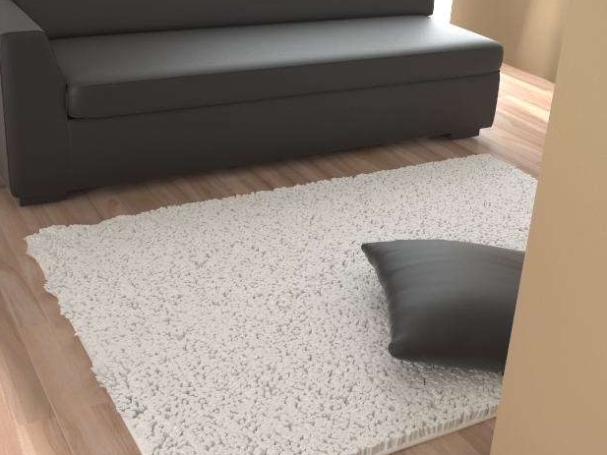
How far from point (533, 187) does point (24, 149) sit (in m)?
1.96

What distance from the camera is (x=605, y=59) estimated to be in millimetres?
1016

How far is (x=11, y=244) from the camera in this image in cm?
287

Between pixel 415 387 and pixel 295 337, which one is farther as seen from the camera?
pixel 295 337

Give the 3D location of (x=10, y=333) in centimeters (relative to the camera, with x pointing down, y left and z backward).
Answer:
(29, 81, -242)

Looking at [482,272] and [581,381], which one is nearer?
[581,381]

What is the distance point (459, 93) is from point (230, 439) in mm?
2305

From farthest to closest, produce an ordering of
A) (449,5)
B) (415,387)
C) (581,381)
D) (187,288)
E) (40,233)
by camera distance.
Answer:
(449,5) → (40,233) → (187,288) → (415,387) → (581,381)

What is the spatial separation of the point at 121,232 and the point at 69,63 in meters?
0.70

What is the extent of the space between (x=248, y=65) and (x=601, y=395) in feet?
7.84

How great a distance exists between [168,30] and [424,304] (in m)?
1.92

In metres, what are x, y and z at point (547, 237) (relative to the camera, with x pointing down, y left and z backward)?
(0.01, -0.33, -1.16)

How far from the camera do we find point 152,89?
3.10m

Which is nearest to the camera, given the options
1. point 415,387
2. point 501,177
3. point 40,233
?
point 415,387

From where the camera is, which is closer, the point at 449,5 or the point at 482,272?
the point at 482,272

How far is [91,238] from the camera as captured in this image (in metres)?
2.87

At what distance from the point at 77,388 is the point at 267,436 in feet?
1.72

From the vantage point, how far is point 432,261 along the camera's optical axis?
2.47 m

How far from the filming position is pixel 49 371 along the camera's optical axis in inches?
89.4

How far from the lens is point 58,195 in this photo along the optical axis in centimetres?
315

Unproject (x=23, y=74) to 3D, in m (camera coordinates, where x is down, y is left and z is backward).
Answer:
(-0.51, 0.94, -2.88)

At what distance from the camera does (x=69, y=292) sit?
101 inches

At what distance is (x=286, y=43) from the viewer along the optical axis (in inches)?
140
